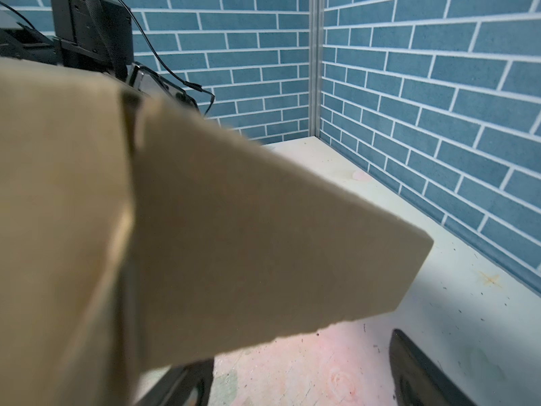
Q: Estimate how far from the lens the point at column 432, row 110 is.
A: 40.8cm
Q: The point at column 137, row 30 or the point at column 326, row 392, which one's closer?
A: the point at column 326, row 392
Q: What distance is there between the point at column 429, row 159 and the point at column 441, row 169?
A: 3.1cm
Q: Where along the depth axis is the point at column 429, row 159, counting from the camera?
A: 43.4cm
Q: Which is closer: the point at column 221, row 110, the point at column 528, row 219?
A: the point at column 528, row 219
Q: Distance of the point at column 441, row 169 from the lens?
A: 41.5cm
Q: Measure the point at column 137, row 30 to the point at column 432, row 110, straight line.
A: 70.1cm
